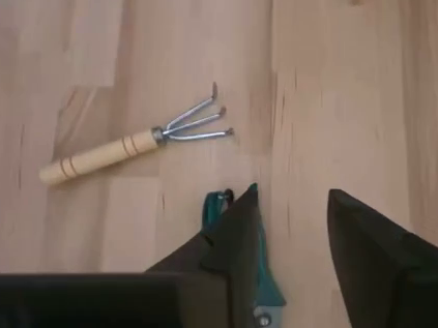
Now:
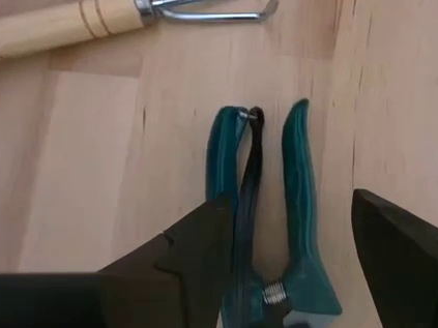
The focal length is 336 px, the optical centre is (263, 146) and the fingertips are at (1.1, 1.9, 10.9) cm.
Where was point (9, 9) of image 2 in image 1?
[78, 144]
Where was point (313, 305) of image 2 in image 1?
[269, 301]
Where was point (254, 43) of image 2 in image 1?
[224, 149]
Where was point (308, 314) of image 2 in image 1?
[266, 307]
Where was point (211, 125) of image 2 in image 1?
[203, 202]
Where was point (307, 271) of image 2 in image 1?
[264, 282]
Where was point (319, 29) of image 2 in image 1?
[262, 137]
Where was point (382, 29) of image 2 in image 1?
[300, 133]
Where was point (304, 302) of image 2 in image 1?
[264, 300]
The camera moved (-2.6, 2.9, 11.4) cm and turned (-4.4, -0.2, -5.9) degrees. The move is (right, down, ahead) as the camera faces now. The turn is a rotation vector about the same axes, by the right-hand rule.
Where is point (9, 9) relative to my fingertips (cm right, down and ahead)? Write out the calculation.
Same point in image 1: (78, 144)
Lens distortion: small
Corrected for the turn = (78, 144) rotated by (4.4, 0.2, 5.9) degrees = (81, 99)
Parallax in y = 99 − 9 = 90 px
Pixels from centre = 99 − 146 = -47 px
Depth = (focal length × move down − pixels from centre × move ahead) / parallax = (336 × 2.9 − (-47) × 11.4) / 90 = (974.4 − (-535.8)) / 90 = 1510.2 / 90 = 16.8 cm
Right of the camera ≈ -12.8 cm
Down from the camera ≈ -7.0 cm
Offset = (right, down, depth) − fingertips = (-12.8, -7.0, 16.8) − (1.1, 1.9, 10.9) = (-13.9, -8.9, 5.9) cm
Is that point where the fingertips would close? no
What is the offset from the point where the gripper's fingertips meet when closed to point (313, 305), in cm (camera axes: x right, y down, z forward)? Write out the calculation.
Same point in image 1: (269, 301)
Lens distortion: small
Corrected for the turn = (269, 301) rotated by (4.4, 0.2, 5.9) degrees = (256, 271)
Parallax in x = 256 − 313 = -57 px
Pixels from centre = 256 − 263 = -7 px
Depth = (focal length × move right − pixels from centre × move ahead) / parallax = (336 × (-2.6) − (-7) × 11.4) / (-57) = (-873.6 − (-79.8)) / (-57) = -793.8 / (-57) = 13.9 cm
Right of the camera = (x − centre x) × depth / focal length = (313 − 263) × 13.9 / 336 = 2.1 cm
Down from the camera = (y − centre y) × depth / focal length = (305 − 146) × 13.9 / 336 = 6.6 cm
Offset = (right, down, depth) − fingertips = (2.1, 6.6, 13.9) − (1.1, 1.9, 10.9) = (1.0, 4.7, 3.0) cm
Is that point where the fingertips would close? no
